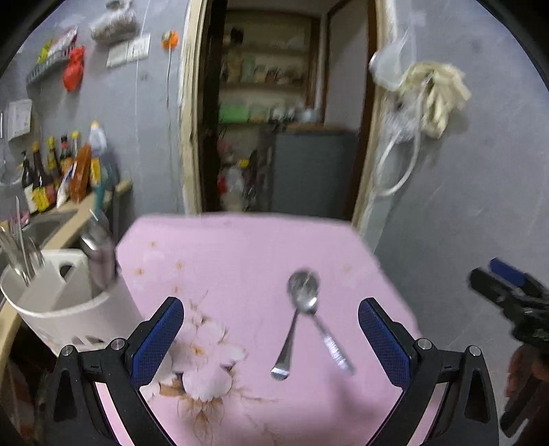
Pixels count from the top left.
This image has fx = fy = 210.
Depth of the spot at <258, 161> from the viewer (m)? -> 1.433m
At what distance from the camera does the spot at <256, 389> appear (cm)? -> 16.7cm
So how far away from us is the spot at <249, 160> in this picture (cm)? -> 165.7cm
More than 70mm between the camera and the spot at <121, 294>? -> yes
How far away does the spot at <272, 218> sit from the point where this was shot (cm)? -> 42.5cm
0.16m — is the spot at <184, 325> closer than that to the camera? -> no
